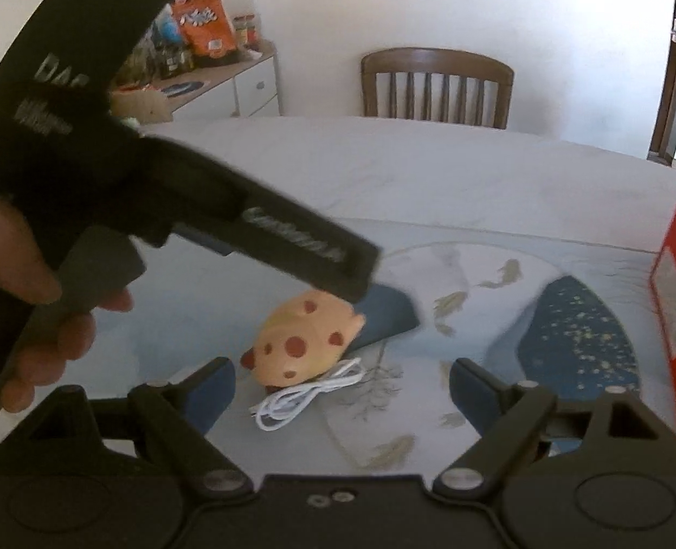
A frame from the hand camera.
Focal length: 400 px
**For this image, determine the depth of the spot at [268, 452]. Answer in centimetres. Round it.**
22cm.

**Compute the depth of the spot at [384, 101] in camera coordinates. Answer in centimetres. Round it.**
118cm.

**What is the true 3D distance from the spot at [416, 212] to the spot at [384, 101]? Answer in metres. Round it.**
0.91m.

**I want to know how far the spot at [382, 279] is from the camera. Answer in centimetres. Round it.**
33cm.

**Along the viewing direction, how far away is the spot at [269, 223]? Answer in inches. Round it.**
5in.

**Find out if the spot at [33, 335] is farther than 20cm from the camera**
No.

